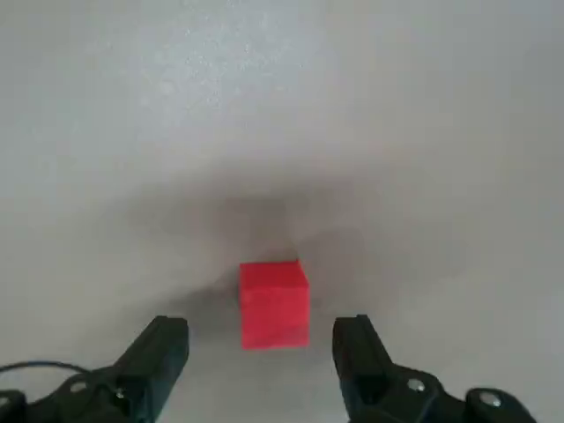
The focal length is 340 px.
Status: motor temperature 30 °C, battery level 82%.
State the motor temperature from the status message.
30 °C
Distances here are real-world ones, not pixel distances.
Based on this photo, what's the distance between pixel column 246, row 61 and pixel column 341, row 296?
around 15 cm
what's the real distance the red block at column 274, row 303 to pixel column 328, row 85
around 12 cm
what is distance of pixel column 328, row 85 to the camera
around 18 cm
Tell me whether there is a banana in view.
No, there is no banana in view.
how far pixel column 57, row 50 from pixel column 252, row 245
around 14 cm
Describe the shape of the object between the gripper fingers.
It is shaped like a cube.
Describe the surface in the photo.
It is a plain, smooth, light grey surface.
